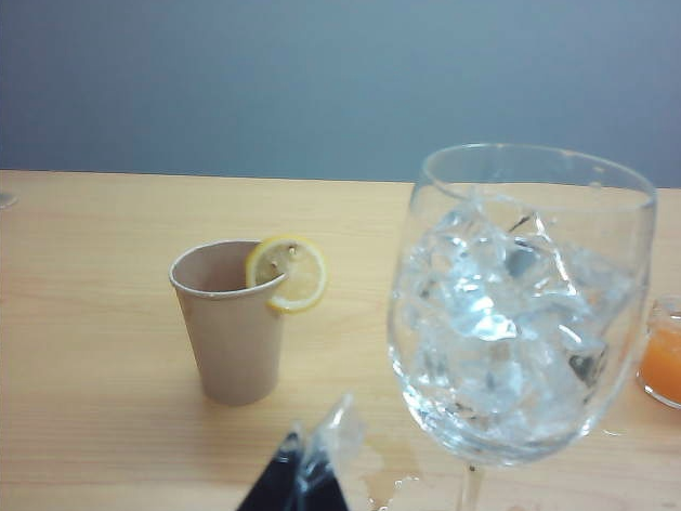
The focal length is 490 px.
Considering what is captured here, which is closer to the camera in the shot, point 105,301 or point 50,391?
point 50,391

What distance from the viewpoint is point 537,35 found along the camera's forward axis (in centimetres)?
66.3

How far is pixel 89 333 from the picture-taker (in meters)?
0.398

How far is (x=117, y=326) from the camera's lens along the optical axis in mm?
408

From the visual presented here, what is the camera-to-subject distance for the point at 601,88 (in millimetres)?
698

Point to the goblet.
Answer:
(525, 310)

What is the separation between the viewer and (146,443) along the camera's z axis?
0.299 m

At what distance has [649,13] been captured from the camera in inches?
25.43

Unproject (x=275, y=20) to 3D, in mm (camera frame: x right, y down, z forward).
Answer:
(-86, -314, 660)

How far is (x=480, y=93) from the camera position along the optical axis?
2.315ft

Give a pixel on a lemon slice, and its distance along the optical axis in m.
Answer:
(289,272), 0.301 m

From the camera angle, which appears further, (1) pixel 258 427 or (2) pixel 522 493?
(1) pixel 258 427

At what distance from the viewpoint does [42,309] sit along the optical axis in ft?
1.402

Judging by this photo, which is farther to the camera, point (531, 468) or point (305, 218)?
point (305, 218)

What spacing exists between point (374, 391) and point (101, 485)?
173 millimetres

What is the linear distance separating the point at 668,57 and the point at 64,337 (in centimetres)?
80.2

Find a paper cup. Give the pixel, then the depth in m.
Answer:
[234, 322], 0.291 m

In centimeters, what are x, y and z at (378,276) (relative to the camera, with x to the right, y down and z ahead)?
(3.8, 2.1, 49.6)

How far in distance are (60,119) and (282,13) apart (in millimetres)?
362

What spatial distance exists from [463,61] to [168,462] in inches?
24.30
